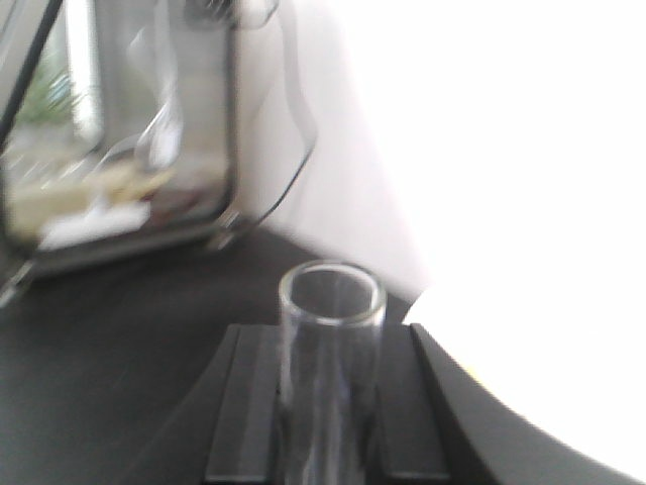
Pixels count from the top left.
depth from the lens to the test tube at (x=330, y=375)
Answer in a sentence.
I'd estimate 0.09 meters.
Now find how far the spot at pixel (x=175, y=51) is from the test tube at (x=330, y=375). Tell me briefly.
Roughly 0.89 meters in a straight line.
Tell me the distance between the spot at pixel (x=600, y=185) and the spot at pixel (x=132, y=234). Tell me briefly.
Looks like 0.72 meters.
